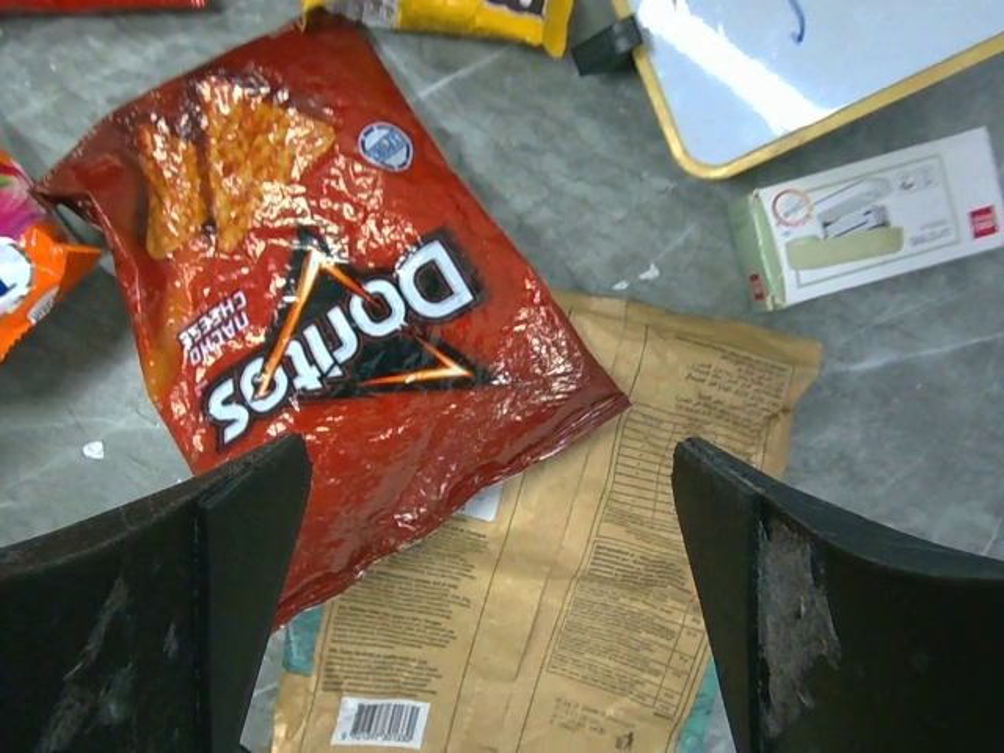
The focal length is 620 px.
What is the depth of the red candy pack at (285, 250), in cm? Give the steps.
Actual size ≈ 21.7 cm
Edge pixels: (176, 80), (452, 510)
Size in pixels = √((452 - 176)² + (510 - 80)²) = 511 px
Depth = focal length × actual size / size in pixels = 620 × 21.7 / 511 = 26.3 cm
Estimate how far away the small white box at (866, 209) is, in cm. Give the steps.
Actual size ≈ 5.1 cm
Edge pixels: (854, 164), (885, 276)
Size in pixels = √((885 - 854)² + (276 - 164)²) = 116 px
Depth = focal length × actual size / size in pixels = 620 × 5.1 / 116 = 27.3 cm
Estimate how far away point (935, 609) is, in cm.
6.1
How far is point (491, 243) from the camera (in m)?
0.266
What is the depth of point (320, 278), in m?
0.259
